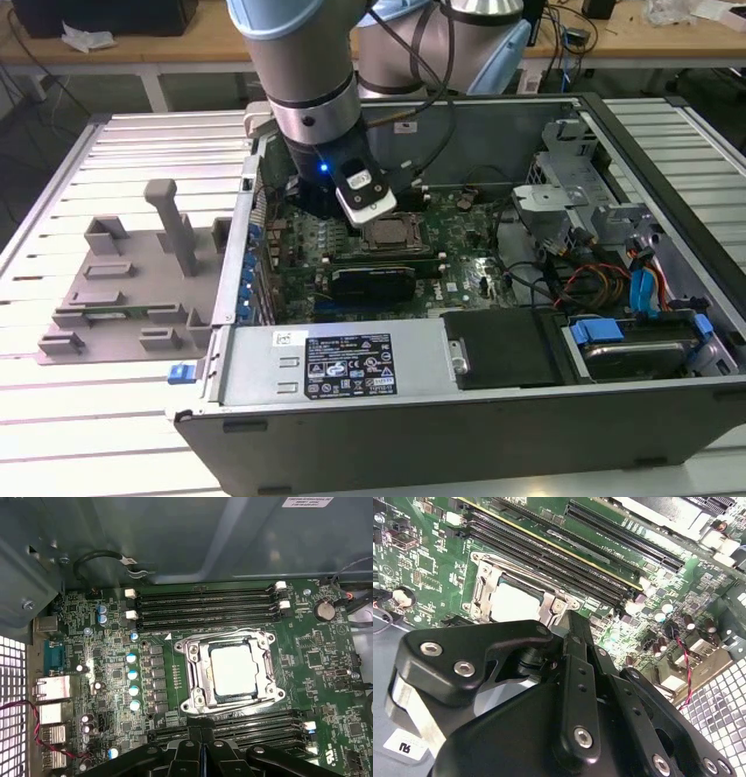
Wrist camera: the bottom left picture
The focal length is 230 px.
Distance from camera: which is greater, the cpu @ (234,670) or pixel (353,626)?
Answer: Probably pixel (353,626).
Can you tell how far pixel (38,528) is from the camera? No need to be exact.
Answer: Roughly 134 mm from the viewpoint.
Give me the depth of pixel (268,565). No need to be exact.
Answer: The depth is 221 mm.
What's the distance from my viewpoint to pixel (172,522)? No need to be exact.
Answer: Roughly 151 mm.
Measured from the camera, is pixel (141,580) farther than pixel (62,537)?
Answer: yes
